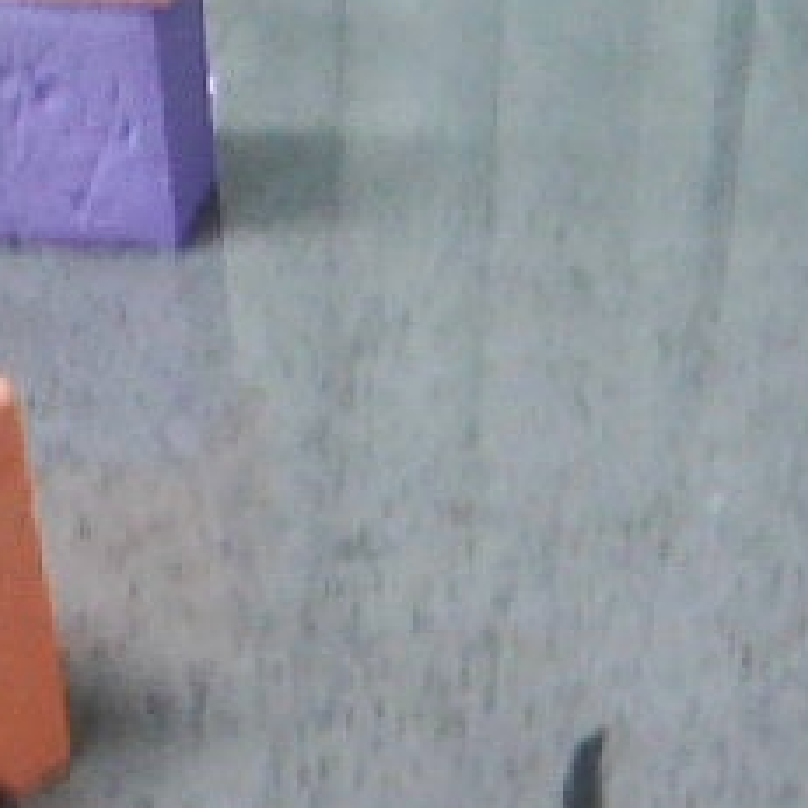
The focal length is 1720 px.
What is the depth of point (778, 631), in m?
0.280
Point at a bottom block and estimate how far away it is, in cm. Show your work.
Location: (64, 110)
Endpoints: (61, 6), (64, 244)
Size in the image = √((64 - 61)² + (244 - 6)²) = 238 px
True size ≈ 5.7 cm
Distance from the camera = focal length · true size / size in the image = 1720 · 5.7 / 238 = 41.2 cm
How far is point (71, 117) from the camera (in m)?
0.408
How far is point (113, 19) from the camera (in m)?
0.396
